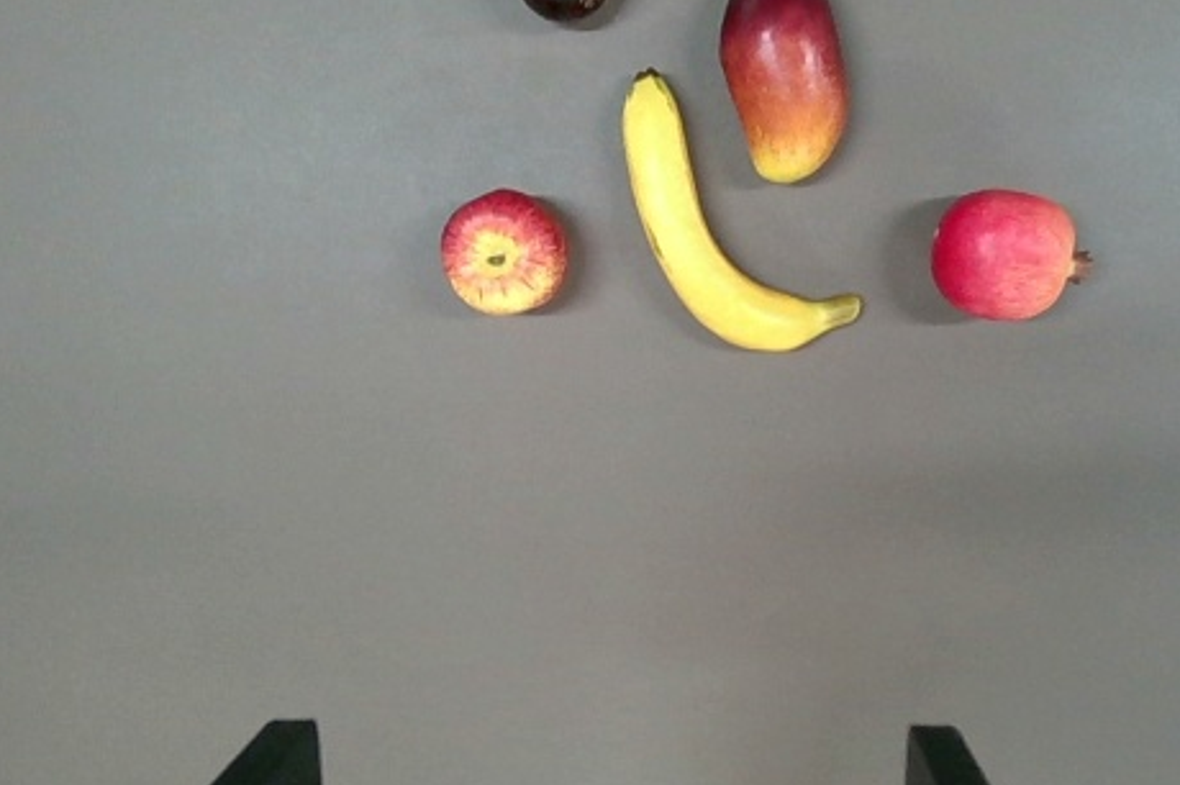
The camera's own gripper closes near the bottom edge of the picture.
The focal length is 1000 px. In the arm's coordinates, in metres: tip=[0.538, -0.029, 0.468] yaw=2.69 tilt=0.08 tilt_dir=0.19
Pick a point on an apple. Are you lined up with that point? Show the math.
Apple: at (506, 252)
Spot straight below the gripper: (707, 396)
Offset right in the image ≈ -0.111 m
Offset up in the image ≈ 0.093 m
Image right, in the arm's axes = (cos(yaw), sin(yaw)) = (cos(2.69), sin(2.69)) = (-0.900, 0.436)
Image up, in the arm's axes = (-sin(yaw), cos(yaw)) = (-0.436, -0.900)
Move = offset right × image right + offset up × image up = -0.111 × (-0.900, 0.436) + 0.093 × (-0.436, -0.900) = (0.059, -0.132) m
Goal = tip + move = (0.538, -0.029) + (0.059, -0.132) = (0.597, -0.161) m
Distance to move = √(0.059² + (-0.132)²) = 0.145 m
Lined up (within 0.02 m)? 0.145 ≥ 0.02, so no
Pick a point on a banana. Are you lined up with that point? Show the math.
Banana: at (683, 237)
Spot straight below the gripper: (707, 396)
Offset right in the image ≈ -0.012 m
Offset up in the image ≈ 0.100 m
Image right, in the arm's axes = (cos(yaw), sin(yaw)) = (cos(2.69), sin(2.69)) = (-0.900, 0.436)
Image up, in the arm's axes = (-sin(yaw), cos(yaw)) = (-0.436, -0.900)
Move = offset right × image right + offset up × image up = -0.012 × (-0.900, 0.436) + 0.100 × (-0.436, -0.900) = (-0.033, -0.095) m
Goal = tip + move = (0.538, -0.029) + (-0.033, -0.095) = (0.505, -0.124) m
Distance to move = √((-0.033)² + (-0.095)²) = 0.101 m
Lined up (within 0.02 m)? 0.101 ≥ 0.02, so no
